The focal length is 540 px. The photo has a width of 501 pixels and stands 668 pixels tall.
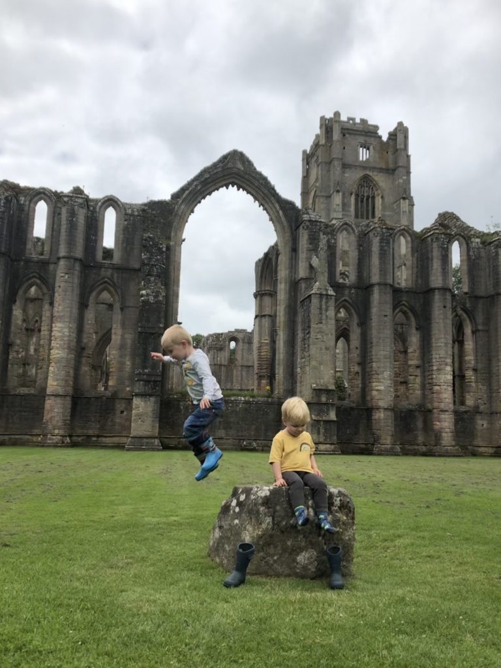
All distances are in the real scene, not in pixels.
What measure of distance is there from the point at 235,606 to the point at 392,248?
22.6m

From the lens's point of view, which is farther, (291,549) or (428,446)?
(428,446)

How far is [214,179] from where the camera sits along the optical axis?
24500 mm

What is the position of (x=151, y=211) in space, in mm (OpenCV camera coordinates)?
(-4302, -5353, 23703)

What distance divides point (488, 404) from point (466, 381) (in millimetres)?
1440

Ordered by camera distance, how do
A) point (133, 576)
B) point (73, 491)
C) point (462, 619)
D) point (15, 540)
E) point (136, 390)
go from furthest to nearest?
point (136, 390)
point (73, 491)
point (15, 540)
point (133, 576)
point (462, 619)

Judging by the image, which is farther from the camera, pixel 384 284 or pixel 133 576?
pixel 384 284

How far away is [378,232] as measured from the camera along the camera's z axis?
2461 centimetres

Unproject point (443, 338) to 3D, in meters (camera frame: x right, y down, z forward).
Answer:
(8.62, 0.22, 24.27)

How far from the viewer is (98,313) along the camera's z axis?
29.9 metres

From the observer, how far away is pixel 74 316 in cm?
2195

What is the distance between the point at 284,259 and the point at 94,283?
28.0 feet

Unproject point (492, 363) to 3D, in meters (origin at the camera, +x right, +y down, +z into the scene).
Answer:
(11.41, 1.37, 25.64)

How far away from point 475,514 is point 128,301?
60.5ft

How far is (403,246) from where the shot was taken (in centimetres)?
4366

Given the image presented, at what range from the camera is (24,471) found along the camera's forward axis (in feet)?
38.6

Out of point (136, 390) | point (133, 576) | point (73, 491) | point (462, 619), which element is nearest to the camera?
point (462, 619)

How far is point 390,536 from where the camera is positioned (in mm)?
6246

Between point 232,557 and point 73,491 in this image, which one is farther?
point 73,491

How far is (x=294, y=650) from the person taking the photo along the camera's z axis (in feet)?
10.5

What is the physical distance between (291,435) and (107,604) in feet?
6.69

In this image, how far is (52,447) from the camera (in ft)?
67.6

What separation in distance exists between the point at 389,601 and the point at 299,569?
0.88 m
